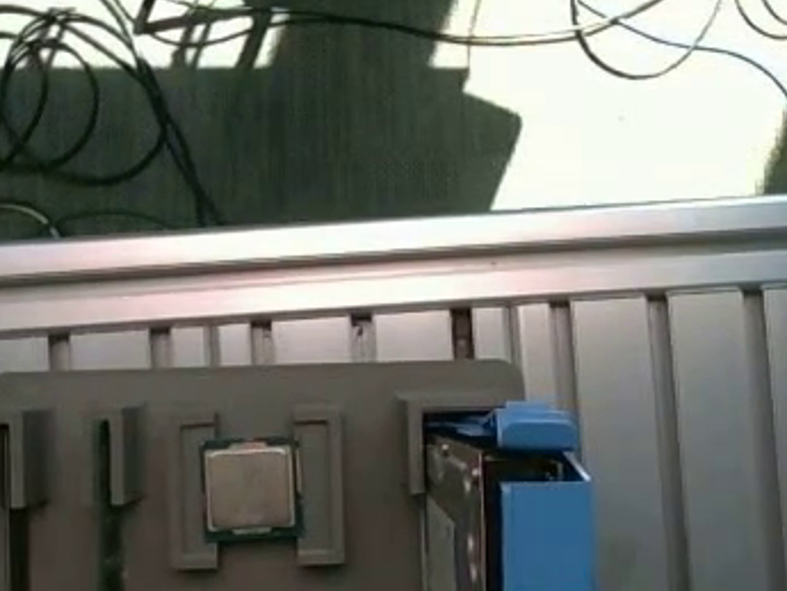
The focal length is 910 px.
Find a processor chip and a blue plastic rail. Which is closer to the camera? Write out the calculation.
Processor chip: at (252, 489), depth ≈ 33.5 cm
Blue plastic rail: at (548, 523), depth ≈ 20.0 cm
Depths: 20.0 < 33.5
Closer to the camera: blue plastic rail
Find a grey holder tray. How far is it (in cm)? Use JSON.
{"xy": [83, 484], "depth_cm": 32.4}
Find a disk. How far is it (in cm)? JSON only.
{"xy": [461, 576], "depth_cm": 22.9}
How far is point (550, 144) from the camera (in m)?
1.224
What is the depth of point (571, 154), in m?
1.225
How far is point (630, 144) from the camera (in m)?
1.228
